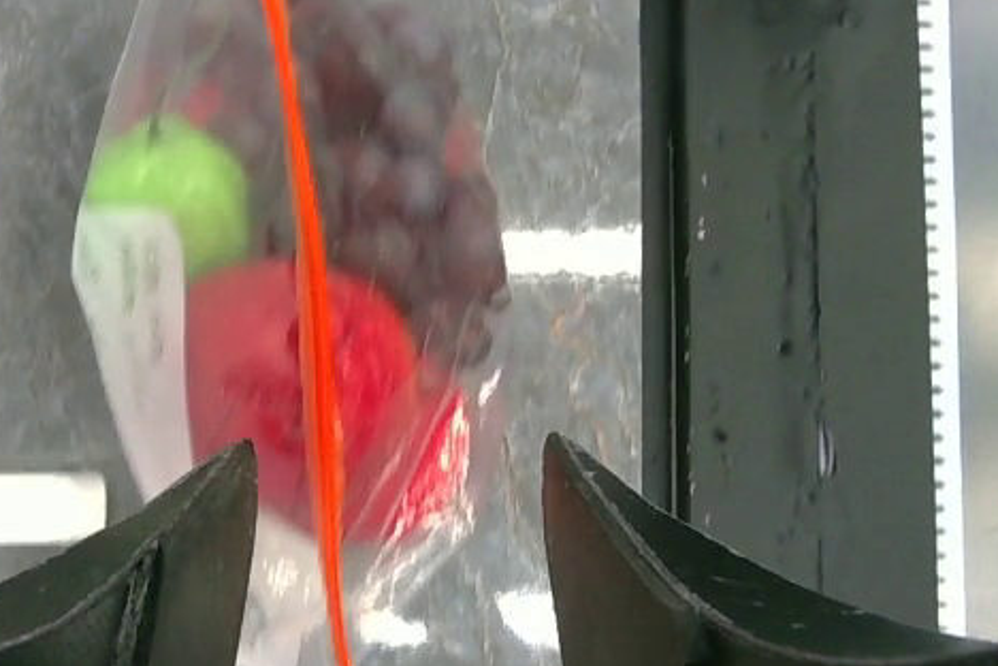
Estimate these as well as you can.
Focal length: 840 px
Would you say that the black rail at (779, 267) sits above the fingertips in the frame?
Yes.
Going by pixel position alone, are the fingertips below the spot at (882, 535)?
No.
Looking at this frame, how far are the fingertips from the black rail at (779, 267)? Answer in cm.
30.3 centimeters.
